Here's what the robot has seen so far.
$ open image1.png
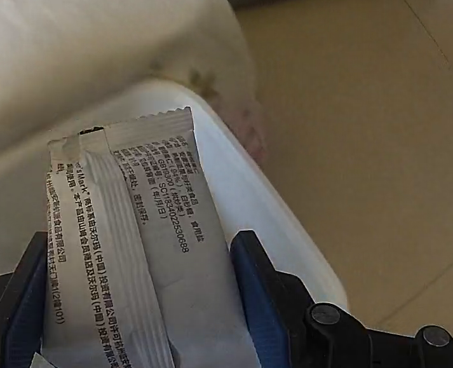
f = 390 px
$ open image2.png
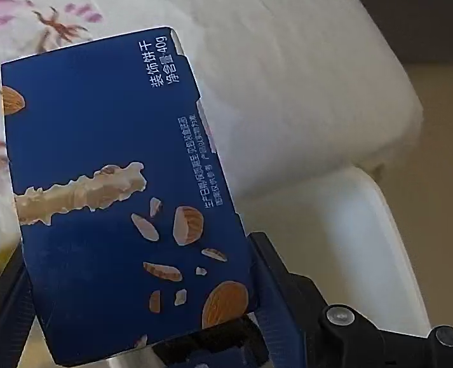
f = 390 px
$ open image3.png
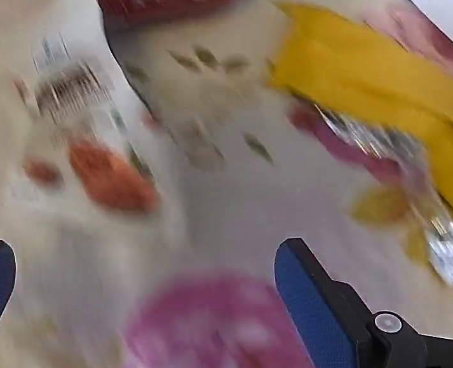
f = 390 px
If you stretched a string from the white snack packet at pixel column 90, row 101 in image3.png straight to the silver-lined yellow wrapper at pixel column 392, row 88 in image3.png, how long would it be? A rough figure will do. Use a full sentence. The Euclidean distance from the white snack packet at pixel column 90, row 101 in image3.png to the silver-lined yellow wrapper at pixel column 392, row 88 in image3.png measures 13 centimeters.
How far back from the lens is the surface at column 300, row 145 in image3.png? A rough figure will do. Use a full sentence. The distance from the camera to the surface at column 300, row 145 in image3.png is 17 centimeters.
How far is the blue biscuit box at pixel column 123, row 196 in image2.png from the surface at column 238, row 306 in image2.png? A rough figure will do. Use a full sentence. The 3D distance between the blue biscuit box at pixel column 123, row 196 in image2.png and the surface at column 238, row 306 in image2.png comes to 4 centimeters.
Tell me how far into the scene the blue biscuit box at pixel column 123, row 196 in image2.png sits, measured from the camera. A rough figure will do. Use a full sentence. The camera sees the blue biscuit box at pixel column 123, row 196 in image2.png at a depth of 10 centimeters.
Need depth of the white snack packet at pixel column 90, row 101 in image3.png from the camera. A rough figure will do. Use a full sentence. In camera coordinates, the white snack packet at pixel column 90, row 101 in image3.png has a depth of 14 centimeters.
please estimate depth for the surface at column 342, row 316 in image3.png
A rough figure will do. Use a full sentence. The distance between the lens and the surface at column 342, row 316 in image3.png is 8 centimeters.
